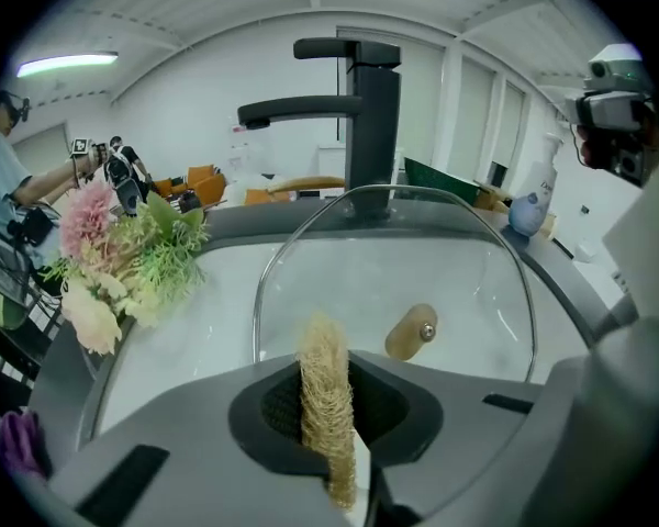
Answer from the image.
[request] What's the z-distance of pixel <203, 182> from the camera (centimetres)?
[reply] 184.4 cm
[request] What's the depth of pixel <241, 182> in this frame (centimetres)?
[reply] 189.5 cm
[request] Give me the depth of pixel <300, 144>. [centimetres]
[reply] 202.4 cm
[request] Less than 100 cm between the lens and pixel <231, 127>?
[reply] no
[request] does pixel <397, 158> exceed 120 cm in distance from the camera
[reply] yes
